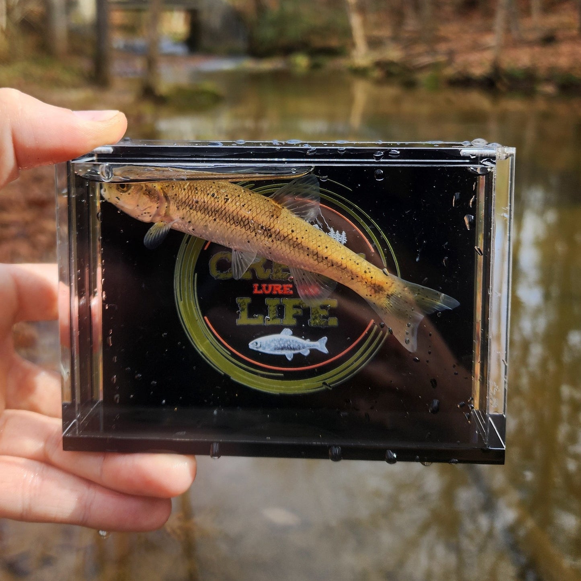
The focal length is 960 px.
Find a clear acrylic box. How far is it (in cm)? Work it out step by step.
Position in the image: (276, 317)
Opposite edges: (64, 303), (506, 300)
Size in the image = sqrt((506 - 64)**2 + (303 - 300)**2) = 442 px
Actual size ~ 14.5 cm
Distance = focal length * actual size / size in the image = 960 * 14.5 / 442 = 31.5 cm
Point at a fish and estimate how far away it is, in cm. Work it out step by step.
Position in the image: (278, 240)
Opposite edges: (109, 182), (452, 307)
Size in the image = sqrt((452 - 109)**2 + (307 - 182)**2) = 365 px
Actual size ~ 11.7 cm
Distance = focal length * actual size / size in the image = 960 * 11.7 / 365 = 30.8 cm
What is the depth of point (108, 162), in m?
0.310
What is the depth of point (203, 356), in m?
0.319
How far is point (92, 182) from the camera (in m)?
0.311
